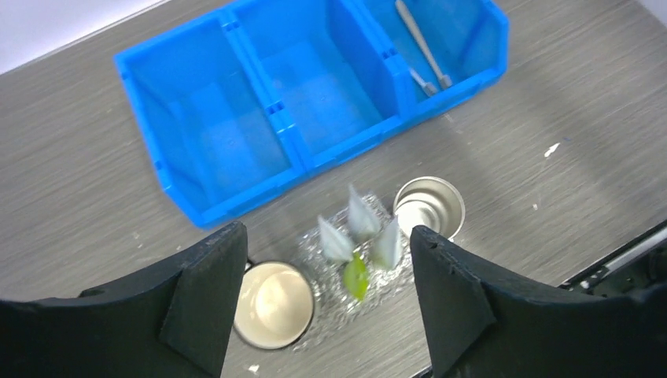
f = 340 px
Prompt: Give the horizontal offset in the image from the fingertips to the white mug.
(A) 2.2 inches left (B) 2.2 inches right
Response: (A)

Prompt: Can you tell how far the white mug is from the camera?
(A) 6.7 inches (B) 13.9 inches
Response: (B)

